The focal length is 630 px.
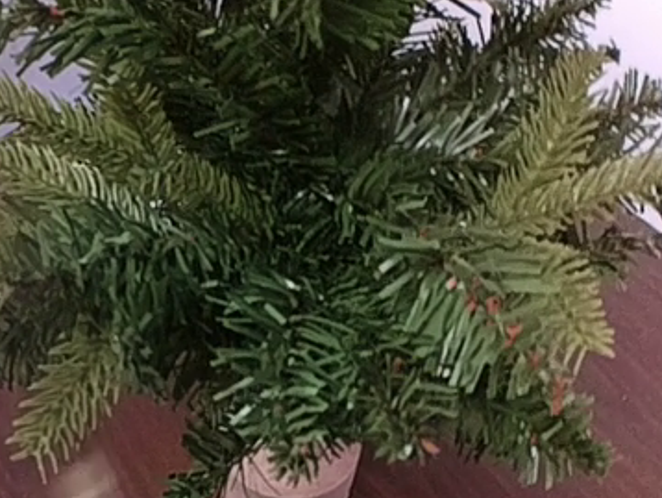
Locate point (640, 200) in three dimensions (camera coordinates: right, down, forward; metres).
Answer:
(0.090, -0.016, 0.167)

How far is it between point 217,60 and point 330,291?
6.9 cm

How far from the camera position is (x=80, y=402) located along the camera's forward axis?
13.9 cm

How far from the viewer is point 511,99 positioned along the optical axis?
204mm

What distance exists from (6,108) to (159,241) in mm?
59

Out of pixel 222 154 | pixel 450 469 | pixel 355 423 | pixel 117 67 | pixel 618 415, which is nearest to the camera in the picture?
pixel 355 423

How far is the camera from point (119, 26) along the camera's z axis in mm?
142

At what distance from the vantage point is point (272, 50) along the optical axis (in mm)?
161

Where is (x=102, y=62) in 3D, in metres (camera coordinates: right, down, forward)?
(-0.056, -0.048, 0.147)

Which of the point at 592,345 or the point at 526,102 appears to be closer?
the point at 592,345

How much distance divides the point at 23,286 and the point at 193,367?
0.150 ft

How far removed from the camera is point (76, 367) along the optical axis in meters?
0.137

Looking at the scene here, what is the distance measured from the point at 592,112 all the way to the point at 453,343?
0.339 ft

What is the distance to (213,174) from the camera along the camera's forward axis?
191mm

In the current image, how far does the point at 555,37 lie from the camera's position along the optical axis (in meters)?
0.212

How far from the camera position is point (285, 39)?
15.9 cm

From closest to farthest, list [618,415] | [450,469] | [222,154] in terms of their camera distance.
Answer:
[222,154] → [450,469] → [618,415]

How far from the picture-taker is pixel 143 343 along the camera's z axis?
0.133 metres

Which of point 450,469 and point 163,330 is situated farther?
point 450,469

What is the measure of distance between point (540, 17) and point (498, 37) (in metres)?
0.019

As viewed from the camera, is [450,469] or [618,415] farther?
[618,415]

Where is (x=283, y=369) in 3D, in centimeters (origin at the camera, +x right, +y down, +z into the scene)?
(-1.0, 2.6, 13.3)

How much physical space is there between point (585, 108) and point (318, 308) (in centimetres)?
10.3
